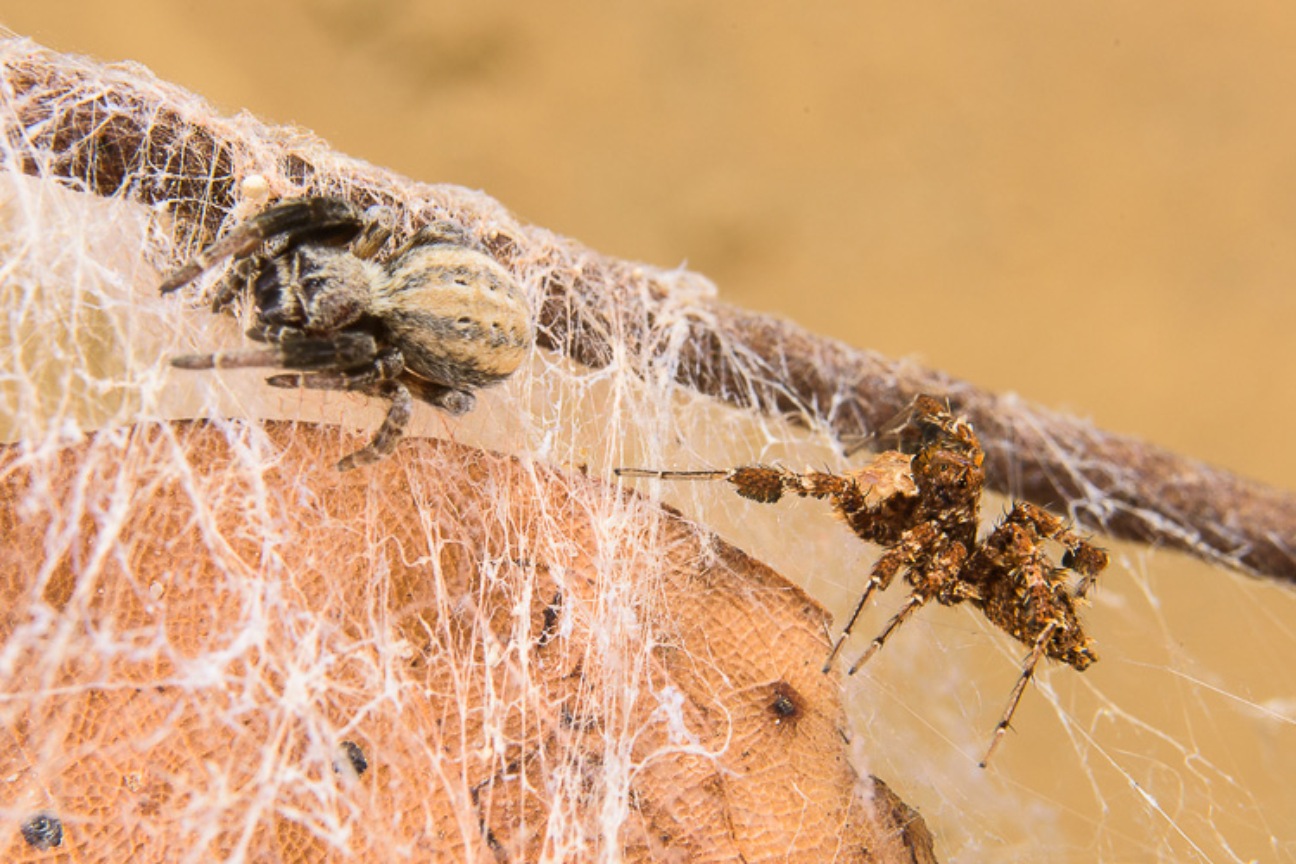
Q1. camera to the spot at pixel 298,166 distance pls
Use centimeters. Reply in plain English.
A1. Close to 2.4 centimetres.

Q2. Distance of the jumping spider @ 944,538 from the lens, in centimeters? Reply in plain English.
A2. 2.4 centimetres.

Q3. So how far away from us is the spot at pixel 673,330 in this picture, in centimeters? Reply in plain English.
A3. I'd say 2.8 centimetres.

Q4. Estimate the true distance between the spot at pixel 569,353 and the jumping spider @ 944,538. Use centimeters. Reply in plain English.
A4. Looks like 1.1 centimetres.

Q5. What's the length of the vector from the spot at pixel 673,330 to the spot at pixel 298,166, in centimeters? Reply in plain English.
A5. 1.1 centimetres or so.

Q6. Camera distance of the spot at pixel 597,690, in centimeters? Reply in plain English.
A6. Roughly 2.0 centimetres.

